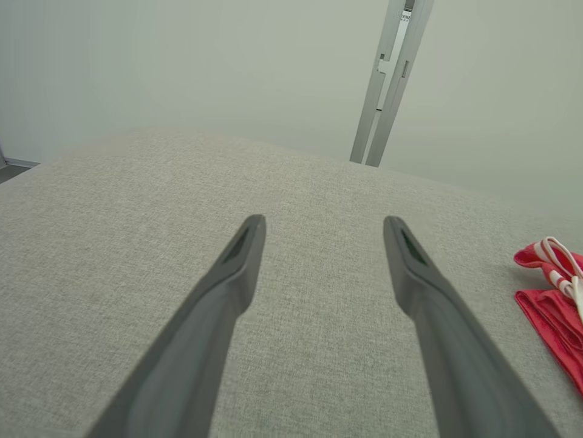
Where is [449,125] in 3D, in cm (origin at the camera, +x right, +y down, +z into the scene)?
(37.2, -22.1, 65.8)

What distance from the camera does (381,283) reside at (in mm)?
248

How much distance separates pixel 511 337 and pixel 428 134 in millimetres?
574

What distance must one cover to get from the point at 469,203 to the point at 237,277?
40.5 centimetres

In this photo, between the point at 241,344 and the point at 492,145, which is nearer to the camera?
the point at 241,344

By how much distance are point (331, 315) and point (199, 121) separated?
67.4 centimetres

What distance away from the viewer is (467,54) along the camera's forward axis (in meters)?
0.57

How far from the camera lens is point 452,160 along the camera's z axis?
2.311 ft

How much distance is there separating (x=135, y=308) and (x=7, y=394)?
2.98 inches

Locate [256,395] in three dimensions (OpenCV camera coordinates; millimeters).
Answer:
(-20, 104, 178)

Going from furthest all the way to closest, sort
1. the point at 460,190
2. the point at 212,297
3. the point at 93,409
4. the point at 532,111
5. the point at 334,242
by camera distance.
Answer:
the point at 532,111, the point at 460,190, the point at 334,242, the point at 93,409, the point at 212,297

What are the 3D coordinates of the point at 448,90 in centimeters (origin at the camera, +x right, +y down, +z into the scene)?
(35.0, -28.6, 62.0)

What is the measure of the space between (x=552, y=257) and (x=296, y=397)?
0.785ft

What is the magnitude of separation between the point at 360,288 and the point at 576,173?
78.9 centimetres

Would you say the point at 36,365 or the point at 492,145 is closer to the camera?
the point at 36,365

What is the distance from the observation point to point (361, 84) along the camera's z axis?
0.65 metres

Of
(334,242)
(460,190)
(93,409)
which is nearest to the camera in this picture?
(93,409)

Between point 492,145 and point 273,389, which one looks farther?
point 492,145

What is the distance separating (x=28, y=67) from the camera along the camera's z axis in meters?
0.73

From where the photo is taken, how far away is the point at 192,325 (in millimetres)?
69

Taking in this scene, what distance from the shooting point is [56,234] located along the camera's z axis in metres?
0.26

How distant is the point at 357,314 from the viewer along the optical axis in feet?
0.73

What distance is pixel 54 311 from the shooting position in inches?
8.02
